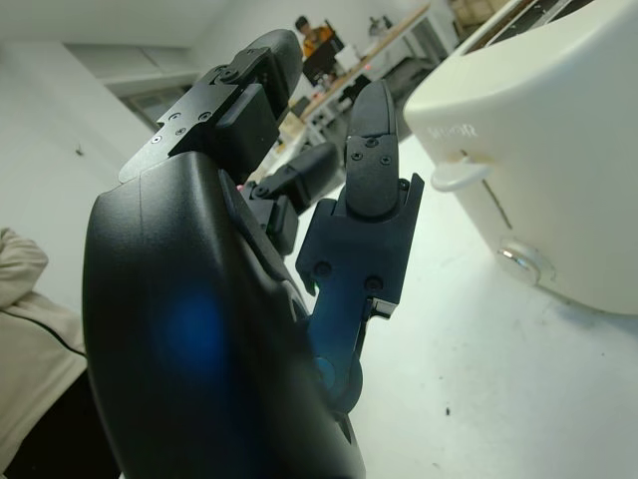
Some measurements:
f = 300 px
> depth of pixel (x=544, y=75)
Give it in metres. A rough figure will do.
0.12 metres or so.
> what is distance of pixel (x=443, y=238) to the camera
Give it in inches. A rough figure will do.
I'd estimate 14 inches.
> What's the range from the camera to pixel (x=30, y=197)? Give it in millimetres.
Somewhere near 2255 millimetres.
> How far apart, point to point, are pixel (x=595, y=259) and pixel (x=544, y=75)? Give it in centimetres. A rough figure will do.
Estimated: 11 centimetres.
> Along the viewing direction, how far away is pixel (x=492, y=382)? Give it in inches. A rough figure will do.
Estimated at 8 inches.
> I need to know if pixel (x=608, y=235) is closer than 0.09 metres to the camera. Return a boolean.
false
